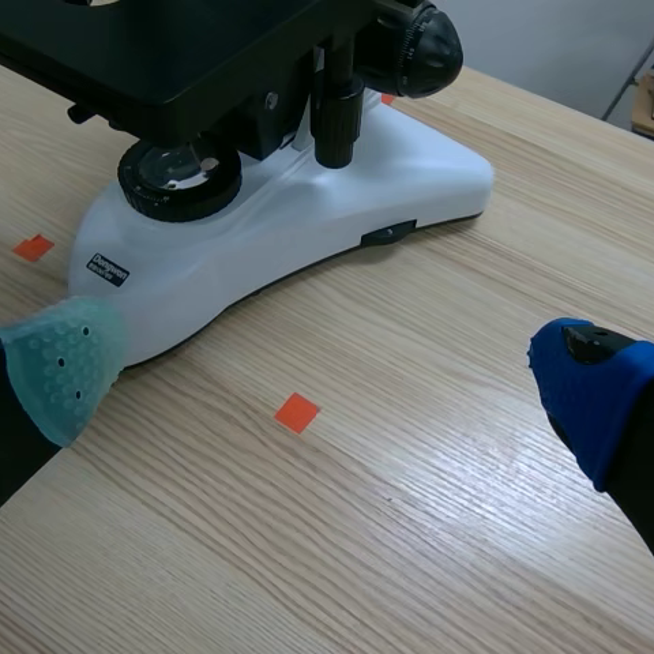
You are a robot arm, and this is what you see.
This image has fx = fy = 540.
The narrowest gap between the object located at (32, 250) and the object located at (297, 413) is 19.7 centimetres.
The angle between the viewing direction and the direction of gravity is 33°.
